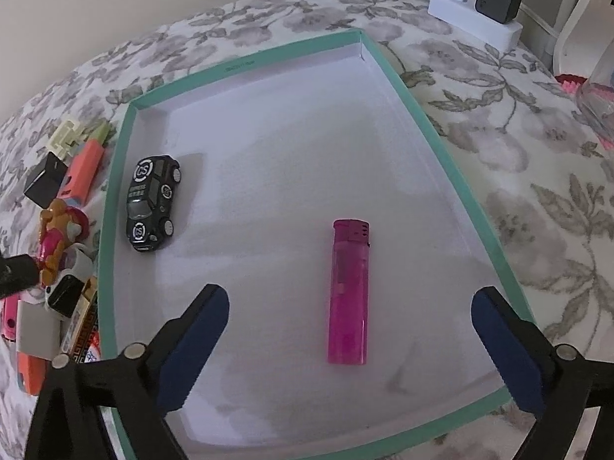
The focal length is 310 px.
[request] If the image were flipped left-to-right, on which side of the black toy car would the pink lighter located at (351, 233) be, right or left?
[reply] left
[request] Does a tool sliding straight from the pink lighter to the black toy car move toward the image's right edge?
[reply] no
